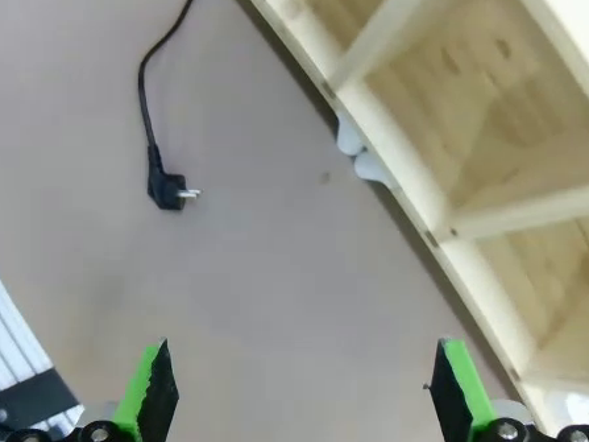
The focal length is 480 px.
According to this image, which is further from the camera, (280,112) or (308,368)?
(280,112)

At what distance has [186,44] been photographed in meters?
0.516

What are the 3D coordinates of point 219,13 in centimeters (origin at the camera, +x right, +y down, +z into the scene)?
(-9.0, -24.7, 53.2)

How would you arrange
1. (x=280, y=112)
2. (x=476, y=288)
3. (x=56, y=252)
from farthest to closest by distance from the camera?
(x=280, y=112) → (x=476, y=288) → (x=56, y=252)

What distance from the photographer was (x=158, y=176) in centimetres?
46.0

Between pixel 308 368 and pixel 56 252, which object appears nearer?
pixel 56 252

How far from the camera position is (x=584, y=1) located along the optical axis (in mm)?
232

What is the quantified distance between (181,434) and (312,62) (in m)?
0.408

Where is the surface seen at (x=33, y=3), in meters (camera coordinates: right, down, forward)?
(-0.315, -0.262, 0.477)

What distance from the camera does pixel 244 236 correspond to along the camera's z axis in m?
0.502

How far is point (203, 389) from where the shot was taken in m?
0.465

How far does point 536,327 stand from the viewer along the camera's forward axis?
0.499 meters

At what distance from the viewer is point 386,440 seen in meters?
0.506

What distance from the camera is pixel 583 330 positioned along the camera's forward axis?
46.4cm

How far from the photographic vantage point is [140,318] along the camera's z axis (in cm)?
46.1

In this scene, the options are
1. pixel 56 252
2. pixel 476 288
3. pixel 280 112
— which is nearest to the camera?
pixel 56 252

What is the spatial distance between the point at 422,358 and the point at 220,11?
474mm

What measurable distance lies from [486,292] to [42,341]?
0.470 metres

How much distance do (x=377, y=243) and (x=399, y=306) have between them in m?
0.077

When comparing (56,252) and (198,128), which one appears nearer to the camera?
(56,252)

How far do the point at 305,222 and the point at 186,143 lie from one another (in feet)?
0.506

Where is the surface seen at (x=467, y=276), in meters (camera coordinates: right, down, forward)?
(0.183, 0.059, 0.485)

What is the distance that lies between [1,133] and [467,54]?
1.776 feet
